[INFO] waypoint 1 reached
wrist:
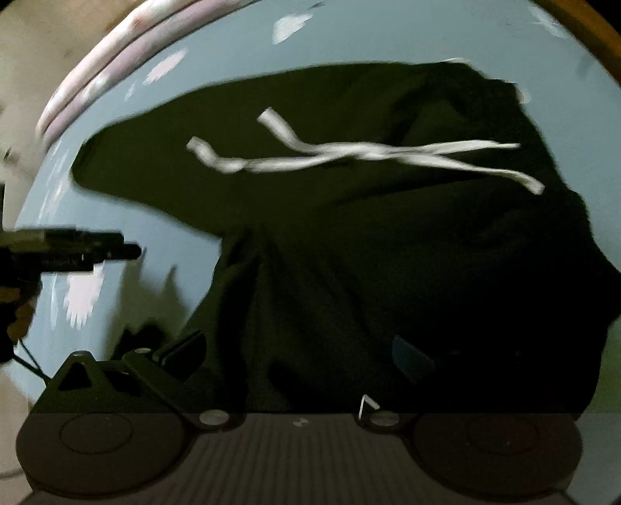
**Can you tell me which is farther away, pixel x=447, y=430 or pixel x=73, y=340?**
pixel x=73, y=340

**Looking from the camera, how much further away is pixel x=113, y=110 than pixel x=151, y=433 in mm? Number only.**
506

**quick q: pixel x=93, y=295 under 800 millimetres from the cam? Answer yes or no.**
Yes

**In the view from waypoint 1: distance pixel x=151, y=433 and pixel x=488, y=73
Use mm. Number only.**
373

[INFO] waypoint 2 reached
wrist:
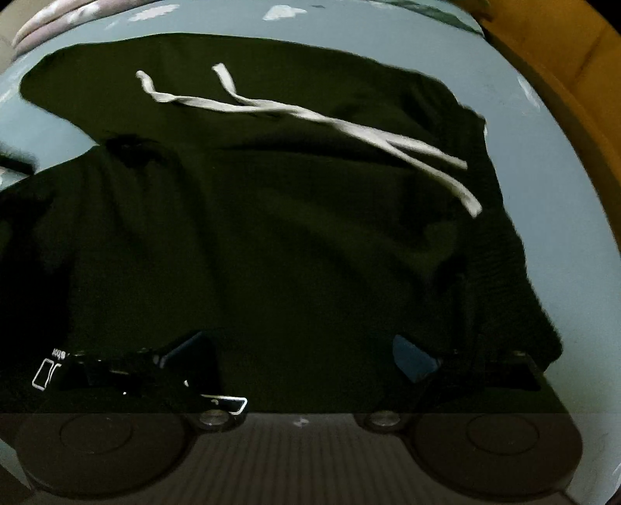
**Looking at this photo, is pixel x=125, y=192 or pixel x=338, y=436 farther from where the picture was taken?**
pixel x=125, y=192

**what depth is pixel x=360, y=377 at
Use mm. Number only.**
140

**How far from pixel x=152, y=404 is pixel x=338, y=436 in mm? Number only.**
47

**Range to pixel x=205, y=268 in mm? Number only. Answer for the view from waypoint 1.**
271

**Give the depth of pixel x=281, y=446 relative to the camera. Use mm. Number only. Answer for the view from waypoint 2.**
50

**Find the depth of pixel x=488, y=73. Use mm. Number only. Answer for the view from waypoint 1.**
210

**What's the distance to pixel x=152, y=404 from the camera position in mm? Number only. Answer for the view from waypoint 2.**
62

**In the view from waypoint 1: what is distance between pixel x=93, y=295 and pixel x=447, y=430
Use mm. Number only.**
449

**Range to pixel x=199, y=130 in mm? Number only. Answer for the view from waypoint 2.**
215

